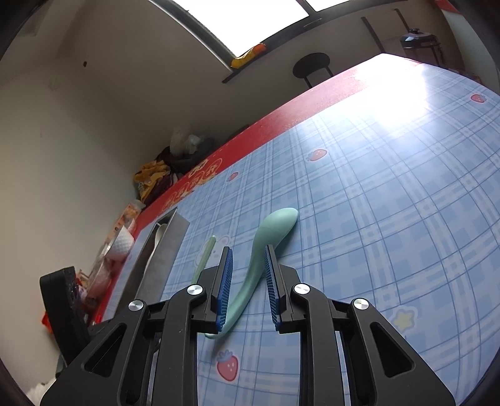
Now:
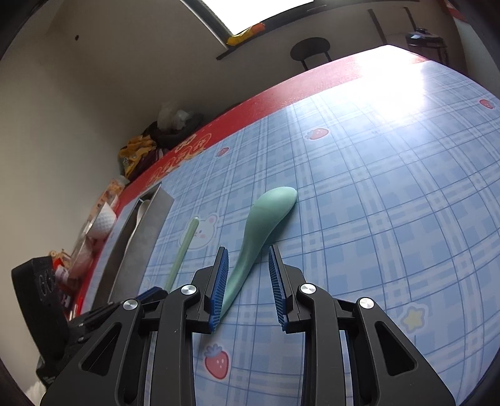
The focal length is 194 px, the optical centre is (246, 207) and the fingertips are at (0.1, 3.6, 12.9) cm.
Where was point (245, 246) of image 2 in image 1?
[252, 262]
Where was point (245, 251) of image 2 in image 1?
[253, 267]
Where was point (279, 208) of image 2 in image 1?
[281, 227]
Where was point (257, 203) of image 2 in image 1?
[263, 223]
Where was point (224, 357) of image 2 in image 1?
[234, 361]
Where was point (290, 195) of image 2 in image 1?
[292, 215]
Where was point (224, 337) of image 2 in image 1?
[234, 343]
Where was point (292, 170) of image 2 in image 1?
[294, 192]
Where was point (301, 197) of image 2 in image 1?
[302, 217]
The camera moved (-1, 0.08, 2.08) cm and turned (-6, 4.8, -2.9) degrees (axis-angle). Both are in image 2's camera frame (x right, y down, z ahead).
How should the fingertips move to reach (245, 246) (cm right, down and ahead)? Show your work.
In image 1: (252, 262)
Lens distortion: small
Corrected for the turn = (252, 262) rotated by (6, -4.8, 2.9) degrees = (234, 240)
Shift in x = 234 - 245 = -11 px
Pixels from centre = 234 - 246 = -12 px
Depth = (focal length · move right - pixels from centre · move ahead) / shift = (194 · (-1) - (-12) · 2.08) / (-11) = (-194 - (-24.96)) / (-11) = -169.04 / (-11) = 15.4 cm
Right of the camera = (x - centre x) · depth / focal length = (245 - 246) · 15.4 / 194 = -0.1 cm
Down from the camera = (y - centre y) · depth / focal length = (246 - 207) · 15.4 / 194 = 3.1 cm
From the fingertips = (right, down, depth) - fingertips = (-0.1, 3.1, 15.4) - (0.1, 3.6, 12.9) = (-0.2, -0.5, 2.5) cm
If I closed now, would that point be between the fingertips? no
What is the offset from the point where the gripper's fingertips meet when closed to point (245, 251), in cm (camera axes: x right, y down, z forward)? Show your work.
In image 1: (253, 267)
Lens distortion: small
Corrected for the turn = (253, 267) rotated by (6, -4.8, 2.9) degrees = (234, 245)
Shift in x = 234 - 245 = -11 px
Pixels from centre = 234 - 246 = -12 px
Depth = (focal length · move right - pixels from centre · move ahead) / shift = (194 · (-1) - (-12) · 2.08) / (-11) = (-194 - (-24.96)) / (-11) = -169.04 / (-11) = 15.4 cm
Right of the camera = (x - centre x) · depth / focal length = (245 - 246) · 15.4 / 194 = -0.1 cm
Down from the camera = (y - centre y) · depth / focal length = (251 - 207) · 15.4 / 194 = 3.5 cm
From the fingertips = (right, down, depth) - fingertips = (-0.1, 3.5, 15.4) - (0.1, 3.6, 12.9) = (-0.2, -0.1, 2.5) cm
If I closed now, would that point be between the fingertips? no
